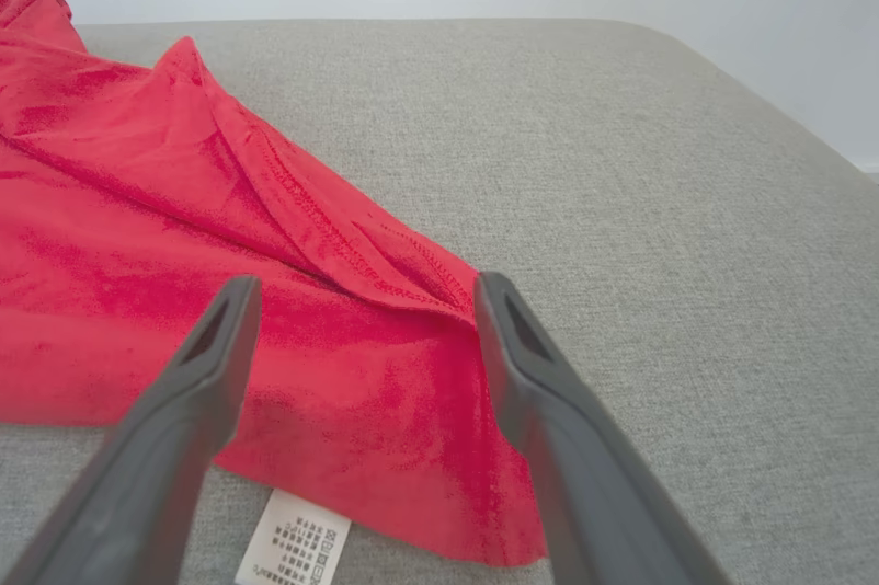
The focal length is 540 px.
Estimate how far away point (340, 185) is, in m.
0.245
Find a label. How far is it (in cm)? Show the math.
Location: (293, 552)
Endpoints: (252, 536), (334, 570)
Size in the image = √((334 − 252)² + (570 − 536)²) = 89 px
Actual size ≈ 2.6 cm
Distance = focal length × actual size ÷ size in the image = 540 × 2.6 ÷ 89 = 15.8 cm
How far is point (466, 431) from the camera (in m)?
0.178
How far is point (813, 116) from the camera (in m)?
0.737
